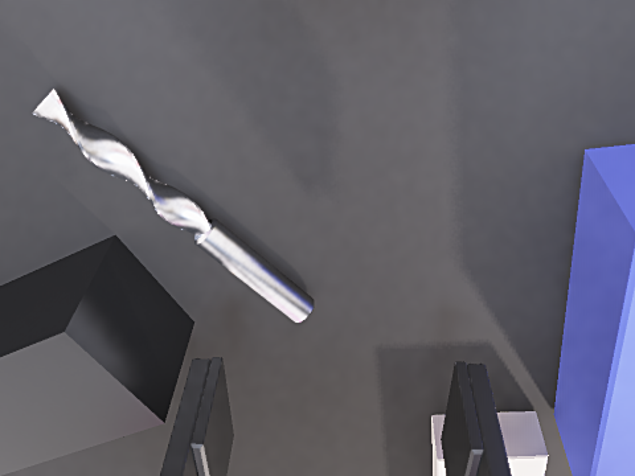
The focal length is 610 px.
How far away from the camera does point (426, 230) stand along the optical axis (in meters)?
0.12

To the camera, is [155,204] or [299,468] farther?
[299,468]

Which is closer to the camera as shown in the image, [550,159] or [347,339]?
[550,159]

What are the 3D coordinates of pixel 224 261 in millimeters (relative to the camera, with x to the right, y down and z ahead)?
(-19, 5, 122)

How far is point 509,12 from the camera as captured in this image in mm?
96

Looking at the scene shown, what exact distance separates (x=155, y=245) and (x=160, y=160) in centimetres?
2.1

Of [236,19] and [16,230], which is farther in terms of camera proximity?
[16,230]

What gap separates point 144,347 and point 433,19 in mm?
82

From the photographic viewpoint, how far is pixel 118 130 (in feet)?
0.37

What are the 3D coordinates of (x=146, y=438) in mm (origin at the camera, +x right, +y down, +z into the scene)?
(-48, 56, 171)

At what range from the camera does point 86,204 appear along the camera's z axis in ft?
0.40

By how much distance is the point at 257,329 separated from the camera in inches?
5.62

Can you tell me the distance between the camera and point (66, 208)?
0.12 meters

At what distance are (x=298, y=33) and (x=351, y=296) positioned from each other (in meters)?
0.06

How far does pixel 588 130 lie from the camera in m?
0.11

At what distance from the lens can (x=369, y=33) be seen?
0.325 ft

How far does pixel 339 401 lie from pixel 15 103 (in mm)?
101

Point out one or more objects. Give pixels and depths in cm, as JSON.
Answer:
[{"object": "block", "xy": [52, 362], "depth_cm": 11.1}]
